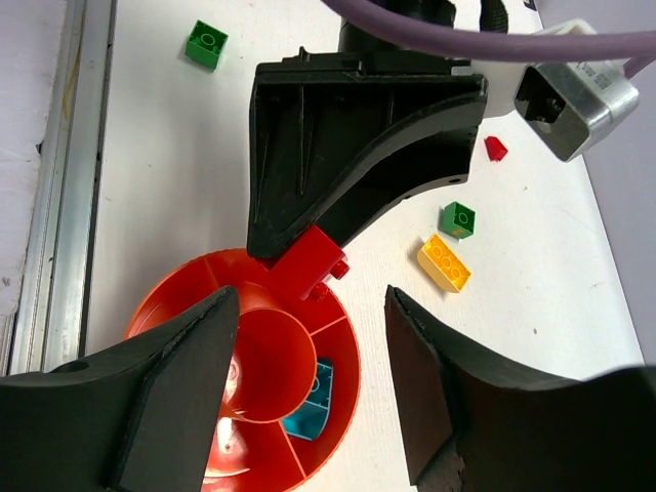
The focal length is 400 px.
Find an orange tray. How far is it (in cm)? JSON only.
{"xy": [283, 333], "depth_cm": 24.1}
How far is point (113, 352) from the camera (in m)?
0.085
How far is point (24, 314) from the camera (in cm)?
27.8
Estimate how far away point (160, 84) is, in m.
0.375
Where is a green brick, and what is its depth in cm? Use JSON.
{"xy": [206, 41], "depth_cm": 39.6}
